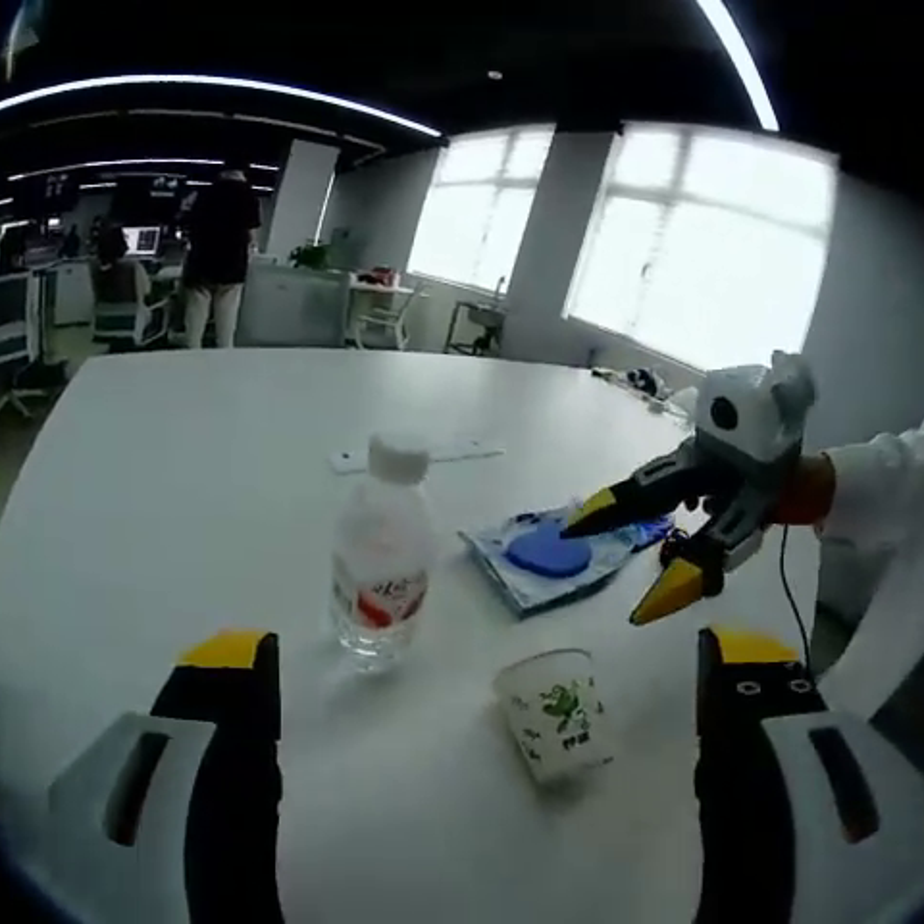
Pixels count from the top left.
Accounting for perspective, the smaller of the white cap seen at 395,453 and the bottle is the white cap.
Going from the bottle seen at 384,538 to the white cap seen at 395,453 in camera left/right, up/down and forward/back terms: 0.4 in to the right, 1.7 in up and 0.4 in back.
